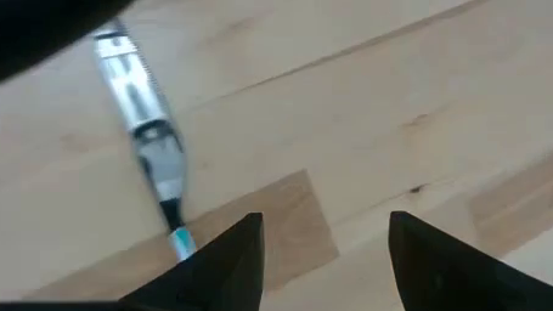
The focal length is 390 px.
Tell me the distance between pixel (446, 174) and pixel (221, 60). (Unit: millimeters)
124 mm
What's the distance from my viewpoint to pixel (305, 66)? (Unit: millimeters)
180 mm
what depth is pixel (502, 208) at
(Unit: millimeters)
204 mm
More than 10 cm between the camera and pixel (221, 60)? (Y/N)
Y
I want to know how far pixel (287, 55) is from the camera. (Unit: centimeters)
18 cm
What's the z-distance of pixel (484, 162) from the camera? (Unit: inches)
8 in
